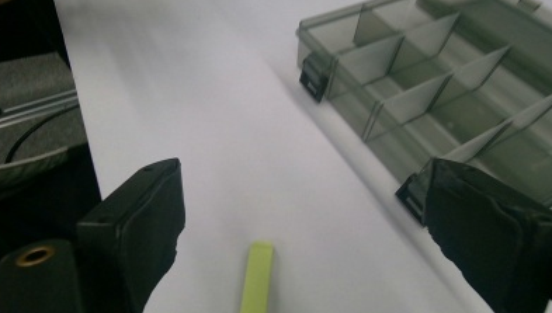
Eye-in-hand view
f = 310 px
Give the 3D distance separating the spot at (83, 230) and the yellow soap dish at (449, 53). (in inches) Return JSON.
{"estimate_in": null}
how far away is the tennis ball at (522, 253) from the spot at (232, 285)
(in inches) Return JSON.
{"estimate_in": null}
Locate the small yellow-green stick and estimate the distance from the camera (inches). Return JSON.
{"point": [257, 284], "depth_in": 6.5}
